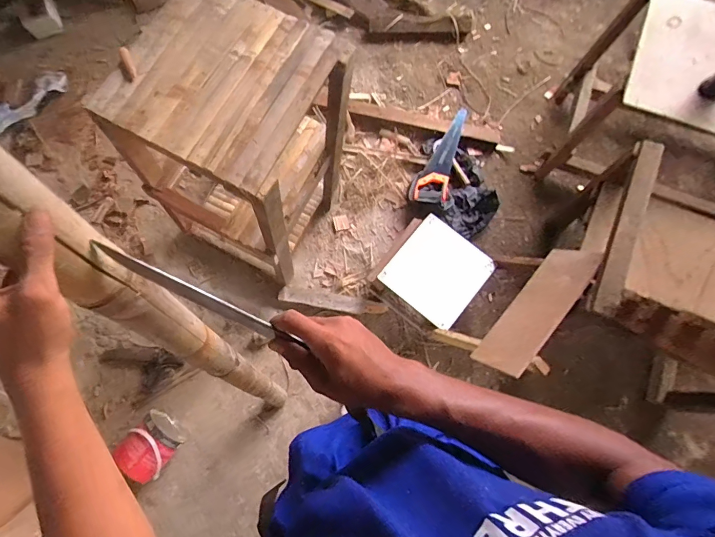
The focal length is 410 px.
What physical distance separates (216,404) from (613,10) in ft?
7.680

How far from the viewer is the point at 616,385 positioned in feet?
4.749

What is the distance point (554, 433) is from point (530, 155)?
1.514 metres

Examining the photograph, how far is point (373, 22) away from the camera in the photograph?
1.793 m

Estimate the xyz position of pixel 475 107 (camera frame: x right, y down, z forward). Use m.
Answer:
(0.485, -0.682, 1.796)

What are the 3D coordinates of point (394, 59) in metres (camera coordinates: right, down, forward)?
(0.149, -0.908, 1.794)

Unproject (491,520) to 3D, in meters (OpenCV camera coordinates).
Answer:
(0.076, 0.148, 0.251)

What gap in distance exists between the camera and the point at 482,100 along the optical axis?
1.778 meters

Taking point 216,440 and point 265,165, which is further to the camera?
point 216,440

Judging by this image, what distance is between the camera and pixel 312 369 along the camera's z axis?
14.77 inches

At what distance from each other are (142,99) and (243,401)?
0.965 meters

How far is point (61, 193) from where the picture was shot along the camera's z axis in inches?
61.59

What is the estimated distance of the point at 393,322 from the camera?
1.492 metres

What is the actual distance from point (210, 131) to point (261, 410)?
0.925 m

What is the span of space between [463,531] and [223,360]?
1.721 ft

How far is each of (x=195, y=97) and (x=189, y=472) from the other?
115.6cm

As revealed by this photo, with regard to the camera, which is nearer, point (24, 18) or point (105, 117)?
point (105, 117)

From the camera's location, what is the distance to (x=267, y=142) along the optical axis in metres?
0.799

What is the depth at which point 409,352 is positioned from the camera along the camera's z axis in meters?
1.473

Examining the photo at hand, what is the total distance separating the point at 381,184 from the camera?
1.618 meters

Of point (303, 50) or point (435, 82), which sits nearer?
point (303, 50)

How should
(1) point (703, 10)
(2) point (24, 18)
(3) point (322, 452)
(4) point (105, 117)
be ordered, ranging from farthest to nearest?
1. (2) point (24, 18)
2. (1) point (703, 10)
3. (4) point (105, 117)
4. (3) point (322, 452)

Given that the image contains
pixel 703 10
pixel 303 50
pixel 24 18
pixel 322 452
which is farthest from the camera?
pixel 24 18
